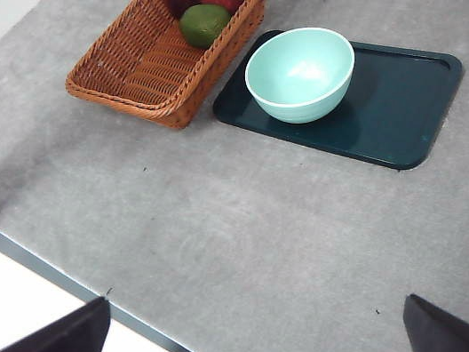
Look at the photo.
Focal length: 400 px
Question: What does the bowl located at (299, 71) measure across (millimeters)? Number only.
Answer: 119

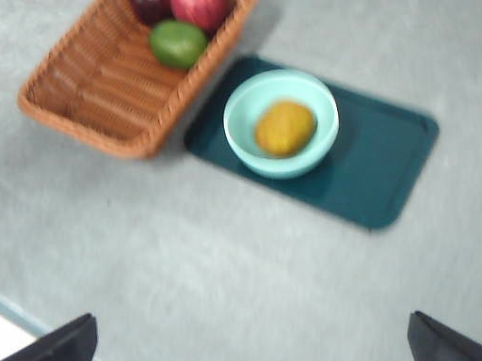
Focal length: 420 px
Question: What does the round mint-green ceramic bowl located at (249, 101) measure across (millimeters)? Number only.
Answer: 122

